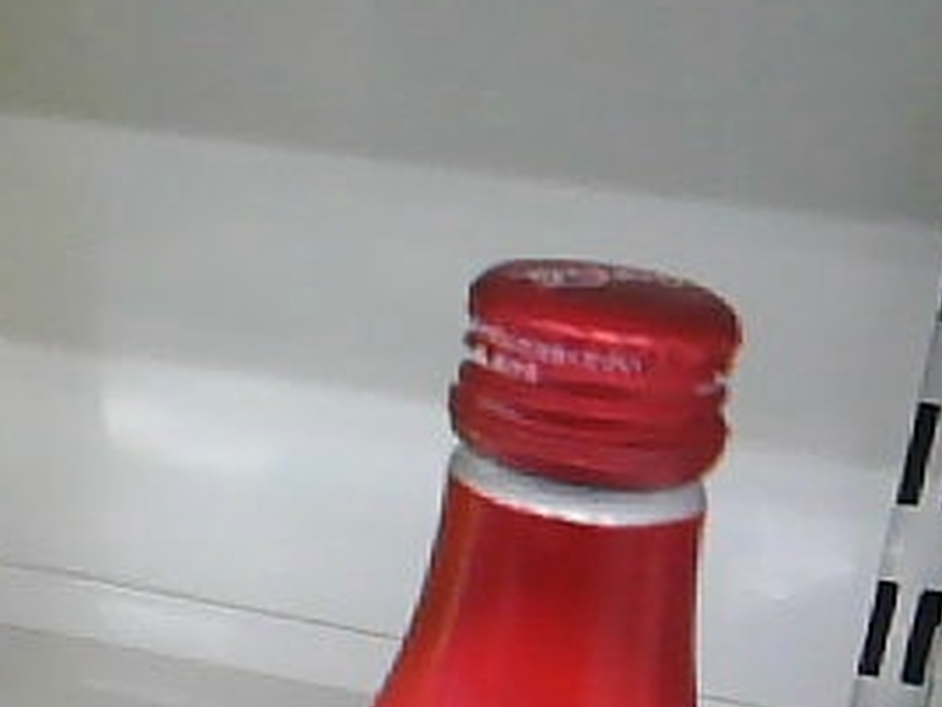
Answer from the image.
The real width of the red cap is roughly 24 mm.
